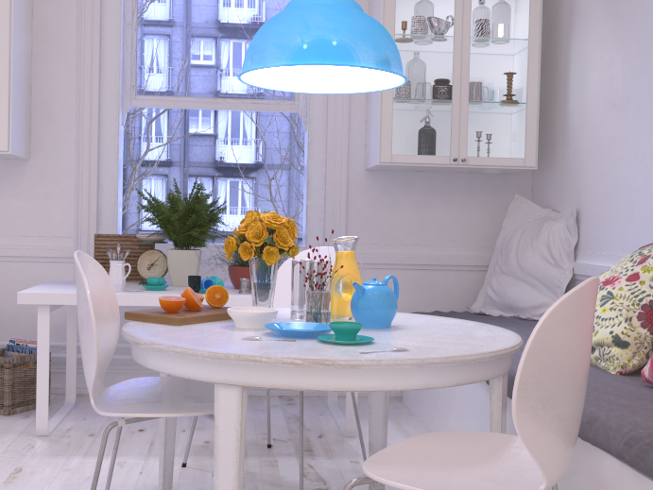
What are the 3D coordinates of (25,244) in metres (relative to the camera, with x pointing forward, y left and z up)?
(4.39, 1.60, 0.01)

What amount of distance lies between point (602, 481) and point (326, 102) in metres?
2.93

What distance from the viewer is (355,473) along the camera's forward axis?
10.3ft

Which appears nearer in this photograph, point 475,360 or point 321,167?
point 475,360

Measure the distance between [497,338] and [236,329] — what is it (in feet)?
2.36

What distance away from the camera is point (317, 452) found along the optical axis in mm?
3410

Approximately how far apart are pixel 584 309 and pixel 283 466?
188 cm

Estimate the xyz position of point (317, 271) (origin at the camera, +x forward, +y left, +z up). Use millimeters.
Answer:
(2618, 27, -83)

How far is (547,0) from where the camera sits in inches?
179

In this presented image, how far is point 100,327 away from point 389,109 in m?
2.24

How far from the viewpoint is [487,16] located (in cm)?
425

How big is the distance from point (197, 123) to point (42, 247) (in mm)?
3592

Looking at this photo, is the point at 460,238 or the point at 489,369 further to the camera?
the point at 460,238

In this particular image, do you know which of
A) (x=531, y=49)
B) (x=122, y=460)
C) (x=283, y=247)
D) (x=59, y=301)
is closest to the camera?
(x=283, y=247)

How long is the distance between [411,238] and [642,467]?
111 inches

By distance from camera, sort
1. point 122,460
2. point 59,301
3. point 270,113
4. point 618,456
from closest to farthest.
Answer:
point 618,456, point 122,460, point 59,301, point 270,113

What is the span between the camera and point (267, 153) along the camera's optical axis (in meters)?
7.86

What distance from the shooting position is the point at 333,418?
4016mm

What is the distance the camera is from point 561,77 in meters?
4.34

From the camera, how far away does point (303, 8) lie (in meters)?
2.64

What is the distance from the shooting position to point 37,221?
14.4 ft

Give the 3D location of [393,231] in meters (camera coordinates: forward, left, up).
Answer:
(4.63, -0.37, 0.07)

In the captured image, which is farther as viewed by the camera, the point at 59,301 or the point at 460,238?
the point at 460,238
